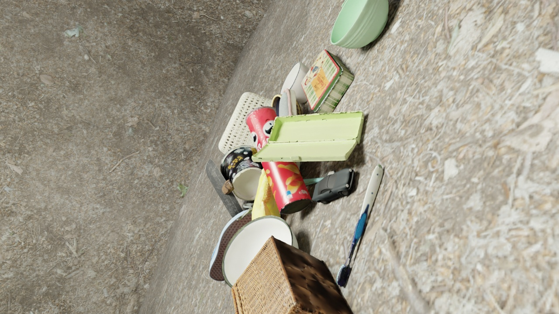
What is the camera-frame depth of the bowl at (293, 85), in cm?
112.5
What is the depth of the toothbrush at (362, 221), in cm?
59.0
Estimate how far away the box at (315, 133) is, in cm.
74.3
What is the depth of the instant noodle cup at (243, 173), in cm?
112.2
